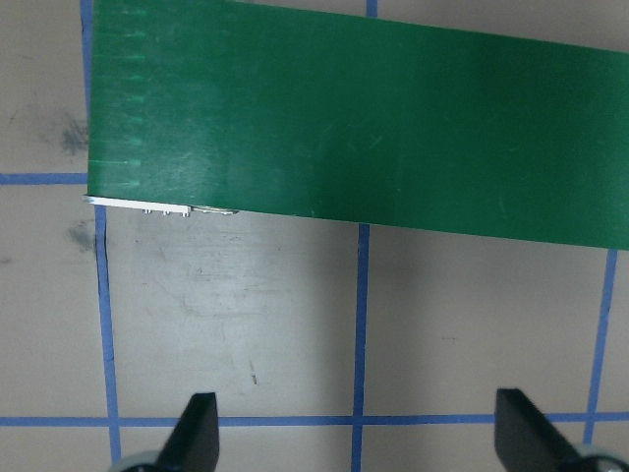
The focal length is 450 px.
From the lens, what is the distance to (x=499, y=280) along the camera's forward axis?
0.439 meters

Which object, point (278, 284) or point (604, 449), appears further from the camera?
point (604, 449)

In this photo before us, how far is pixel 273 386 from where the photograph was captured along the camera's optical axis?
44.6cm

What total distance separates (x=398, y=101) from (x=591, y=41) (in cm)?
21.0

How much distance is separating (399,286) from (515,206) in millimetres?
131

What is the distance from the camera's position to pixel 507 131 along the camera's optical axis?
0.351 meters

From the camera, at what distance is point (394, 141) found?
34.6 cm

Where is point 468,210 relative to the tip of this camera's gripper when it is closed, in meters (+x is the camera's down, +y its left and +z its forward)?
(-0.077, -0.104, 0.193)

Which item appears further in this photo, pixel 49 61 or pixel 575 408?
pixel 575 408

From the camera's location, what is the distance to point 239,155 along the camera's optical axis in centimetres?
34.0

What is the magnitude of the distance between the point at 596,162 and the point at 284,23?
0.265 m

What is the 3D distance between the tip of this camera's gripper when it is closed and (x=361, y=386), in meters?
0.306

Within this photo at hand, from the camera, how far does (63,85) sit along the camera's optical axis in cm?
39.2

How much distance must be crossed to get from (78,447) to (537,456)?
468 millimetres

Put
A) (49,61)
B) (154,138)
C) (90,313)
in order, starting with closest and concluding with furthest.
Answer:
1. (154,138)
2. (49,61)
3. (90,313)

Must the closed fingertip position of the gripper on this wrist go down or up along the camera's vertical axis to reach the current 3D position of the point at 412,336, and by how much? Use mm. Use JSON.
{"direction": "down", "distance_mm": 41}

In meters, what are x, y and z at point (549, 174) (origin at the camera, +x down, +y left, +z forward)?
(-0.048, -0.183, 0.359)

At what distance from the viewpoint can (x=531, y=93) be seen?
0.348 meters

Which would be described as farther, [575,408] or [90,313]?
[575,408]

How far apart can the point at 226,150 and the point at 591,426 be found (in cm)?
45.7

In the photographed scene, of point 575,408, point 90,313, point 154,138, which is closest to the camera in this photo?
point 154,138

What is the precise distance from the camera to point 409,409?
0.457 metres

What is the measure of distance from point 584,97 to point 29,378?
0.547 metres

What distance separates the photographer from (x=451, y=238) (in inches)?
16.94

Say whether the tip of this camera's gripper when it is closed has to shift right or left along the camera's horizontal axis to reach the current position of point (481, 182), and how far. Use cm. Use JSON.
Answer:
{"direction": "right", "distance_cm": 11.4}

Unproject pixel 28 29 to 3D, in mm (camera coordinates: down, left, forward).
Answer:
(-175, 247, 383)

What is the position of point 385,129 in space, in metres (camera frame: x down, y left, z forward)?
(-0.080, -0.051, 0.344)
